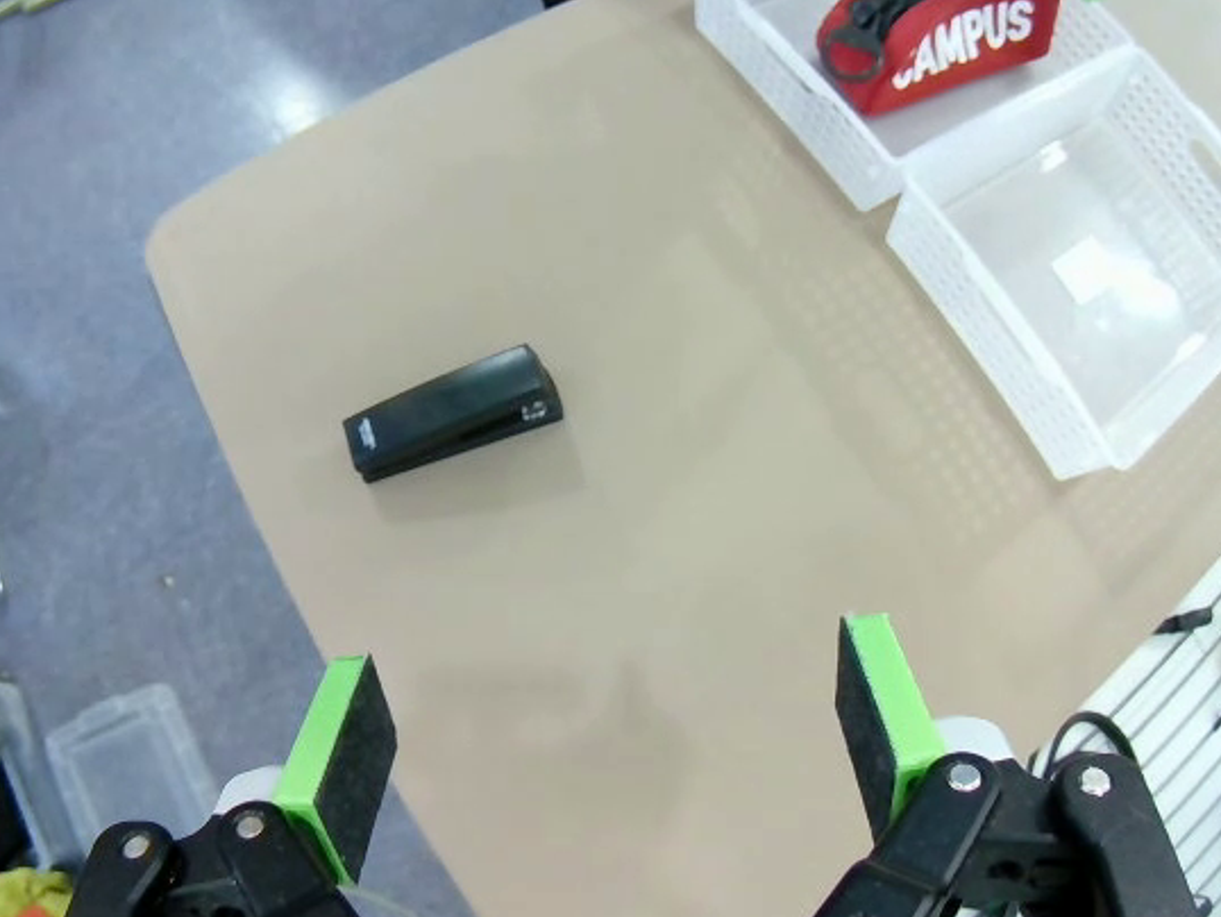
estimated depth of the black stapler: 16.8 inches
the black stapler overall length: 4.5 inches
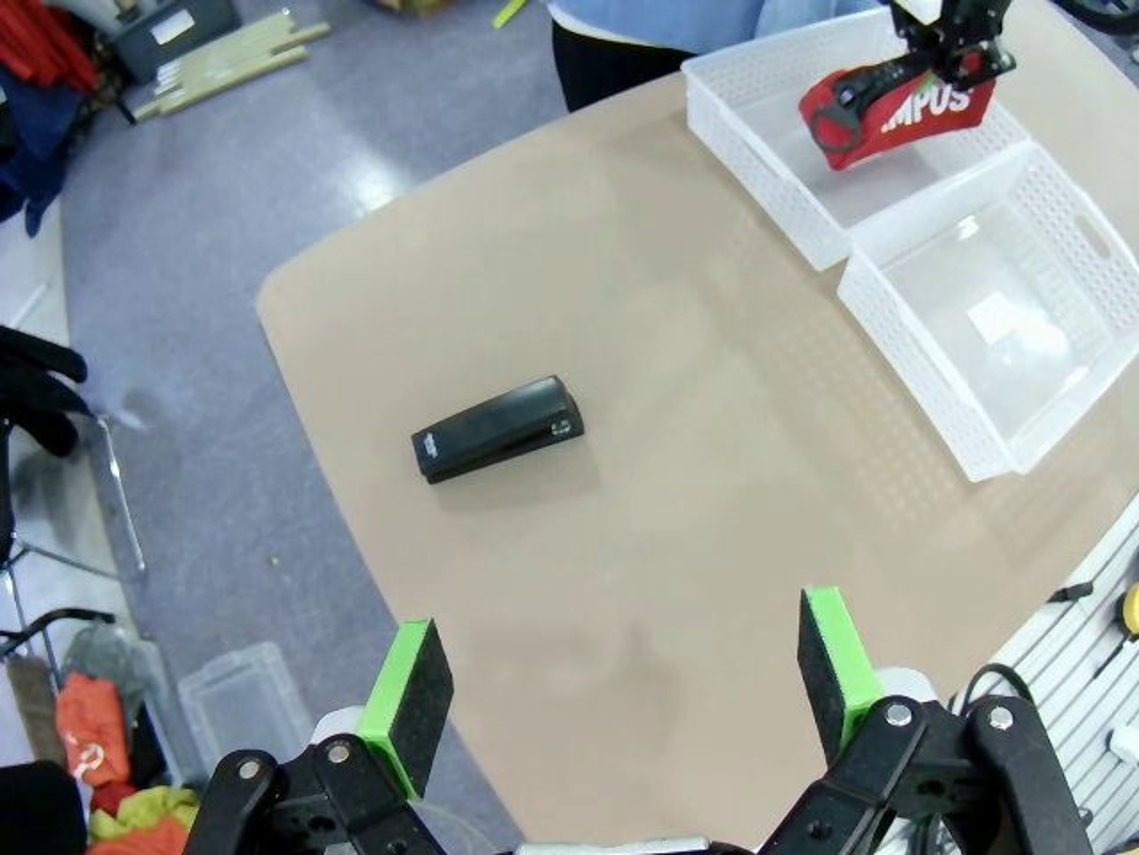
estimated depth of the black stapler: 16.8 inches
